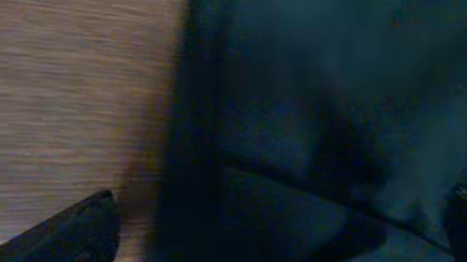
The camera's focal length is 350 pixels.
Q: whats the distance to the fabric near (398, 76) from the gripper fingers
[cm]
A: 6.9 cm.
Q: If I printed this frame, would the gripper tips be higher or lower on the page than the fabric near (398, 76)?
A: Lower.
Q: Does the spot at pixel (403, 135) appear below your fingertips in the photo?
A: No.
